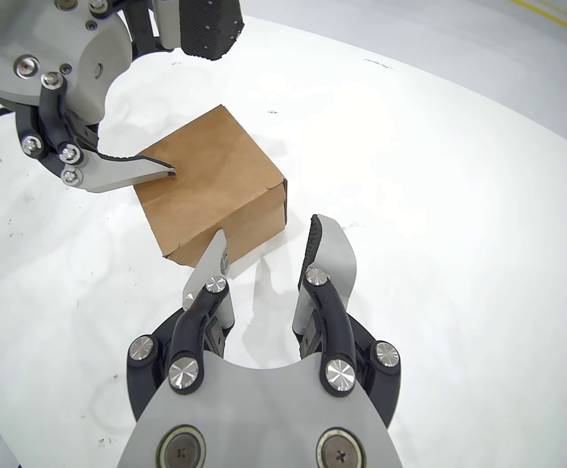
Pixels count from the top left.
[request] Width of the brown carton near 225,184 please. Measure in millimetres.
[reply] 80mm
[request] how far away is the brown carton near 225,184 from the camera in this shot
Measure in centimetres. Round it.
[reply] 13cm
